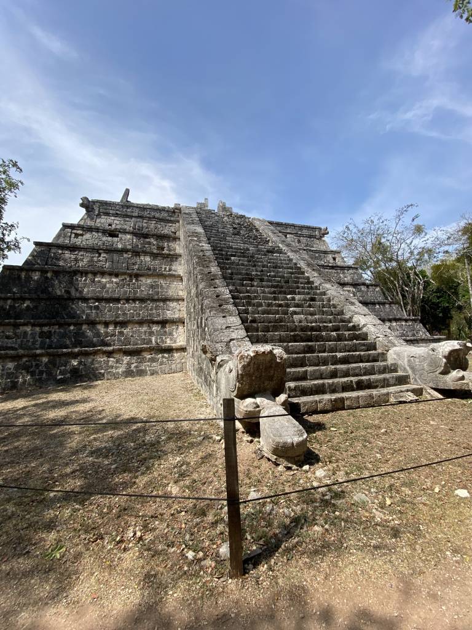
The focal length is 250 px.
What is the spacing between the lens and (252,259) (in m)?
9.61

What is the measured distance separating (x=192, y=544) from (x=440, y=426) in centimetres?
376

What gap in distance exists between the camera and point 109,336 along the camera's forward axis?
27.6 ft

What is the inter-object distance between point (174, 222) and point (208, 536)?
13494 millimetres

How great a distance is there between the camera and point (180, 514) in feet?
7.84

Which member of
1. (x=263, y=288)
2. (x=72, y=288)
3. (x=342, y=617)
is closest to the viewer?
(x=342, y=617)

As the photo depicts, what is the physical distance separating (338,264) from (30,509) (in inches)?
585

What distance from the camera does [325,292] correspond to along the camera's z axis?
26.9 ft

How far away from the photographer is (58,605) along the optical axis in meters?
1.65

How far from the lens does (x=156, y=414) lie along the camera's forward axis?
4.75 meters

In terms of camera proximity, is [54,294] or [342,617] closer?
[342,617]

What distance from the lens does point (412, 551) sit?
1.91 m

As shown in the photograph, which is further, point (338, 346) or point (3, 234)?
point (3, 234)

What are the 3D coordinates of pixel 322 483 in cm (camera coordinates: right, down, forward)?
(88, 172, 259)

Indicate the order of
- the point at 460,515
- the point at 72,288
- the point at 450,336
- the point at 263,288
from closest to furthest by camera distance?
the point at 460,515
the point at 263,288
the point at 72,288
the point at 450,336

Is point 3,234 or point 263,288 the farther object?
point 3,234

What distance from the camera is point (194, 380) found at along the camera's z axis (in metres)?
7.05

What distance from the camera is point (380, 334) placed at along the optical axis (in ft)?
20.4

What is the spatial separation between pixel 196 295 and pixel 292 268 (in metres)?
4.30

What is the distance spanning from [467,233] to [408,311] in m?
6.56

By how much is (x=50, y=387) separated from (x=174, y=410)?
4.70 m

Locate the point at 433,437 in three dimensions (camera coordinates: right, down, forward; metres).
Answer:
(2.68, 1.66, 3.45)

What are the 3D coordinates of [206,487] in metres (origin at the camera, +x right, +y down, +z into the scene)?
(-0.31, 1.82, 2.68)
